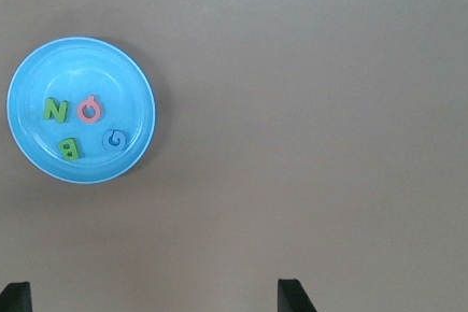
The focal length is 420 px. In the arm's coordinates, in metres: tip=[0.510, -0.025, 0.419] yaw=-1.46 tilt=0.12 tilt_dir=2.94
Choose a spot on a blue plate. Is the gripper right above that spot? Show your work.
Blue plate: at (80, 97)
Going straight down, the gripper lands at: (182, 109)
Offset right in the image ≈ -0.140 m
Offset up in the image ≈ 0.020 m
Image right, in the arm's axes = (cos(yaw), sin(yaw)) = (cos(-1.46), sin(-1.46)) = (0.111, -0.994)
Image up, in the arm's axes = (-sin(yaw), cos(yaw)) = (0.994, 0.111)
Move = offset right × image right + offset up × image up = -0.140 × (0.111, -0.994) + 0.020 × (0.994, 0.111) = (0.004, 0.141) m
Target = tip + move = (0.510, -0.025) + (0.004, 0.141) = (0.514, 0.116) m
Distance to move = √(0.004² + 0.141²) = 0.141 m
Lined up (within 0.02 m)? 0.141 ≥ 0.02, so no
